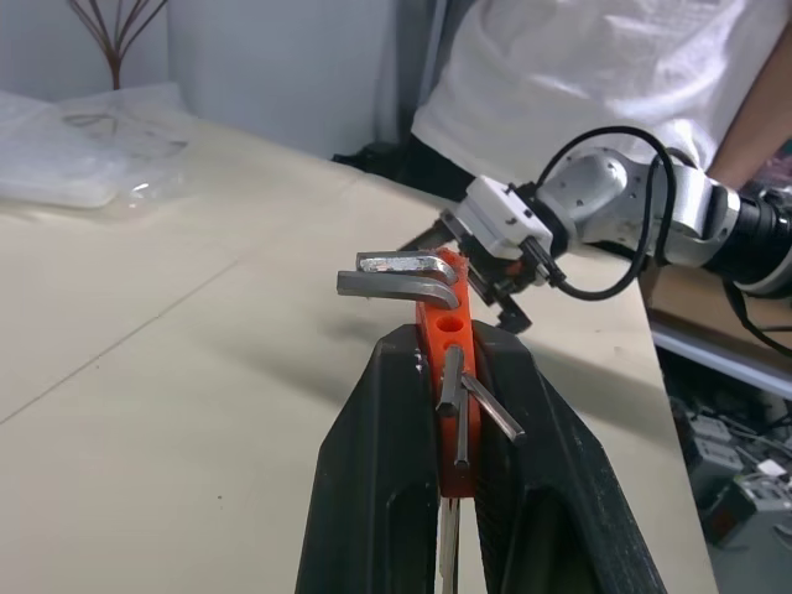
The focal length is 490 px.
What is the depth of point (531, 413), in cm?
6.7
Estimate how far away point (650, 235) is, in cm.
32.1
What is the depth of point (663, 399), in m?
0.41
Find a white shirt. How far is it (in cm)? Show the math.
Location: (540, 73)
Endpoints: (434, 90), (748, 90)
Size in the image = 748 - 434 = 314 px
True size ~ 40.9 cm
Distance = focal length * true size / size in the image = 490 * 40.9 / 314 = 63.8 cm
